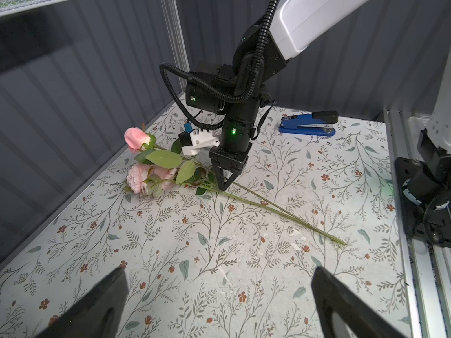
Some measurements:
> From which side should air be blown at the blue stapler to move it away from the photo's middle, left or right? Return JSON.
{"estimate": "left"}
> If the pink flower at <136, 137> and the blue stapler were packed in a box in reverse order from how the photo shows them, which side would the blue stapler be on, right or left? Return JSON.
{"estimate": "left"}
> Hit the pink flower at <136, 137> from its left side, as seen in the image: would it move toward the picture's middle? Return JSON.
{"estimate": "yes"}
